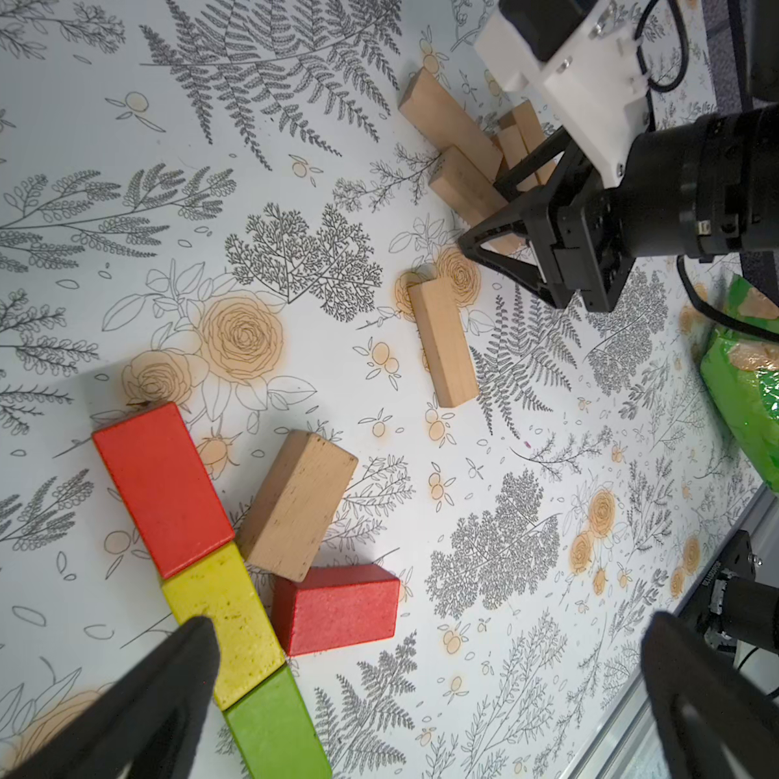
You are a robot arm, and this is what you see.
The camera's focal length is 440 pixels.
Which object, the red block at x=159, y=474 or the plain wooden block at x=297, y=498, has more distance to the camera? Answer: the plain wooden block
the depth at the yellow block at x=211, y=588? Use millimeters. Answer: approximately 178 millimeters
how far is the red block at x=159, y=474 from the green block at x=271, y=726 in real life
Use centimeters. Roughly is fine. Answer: approximately 11 centimeters
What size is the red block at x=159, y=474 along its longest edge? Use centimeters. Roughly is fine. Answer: approximately 6 centimeters
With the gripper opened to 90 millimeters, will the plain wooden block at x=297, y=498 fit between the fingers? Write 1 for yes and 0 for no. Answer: 1
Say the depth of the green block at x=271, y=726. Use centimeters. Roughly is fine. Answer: approximately 19 centimeters
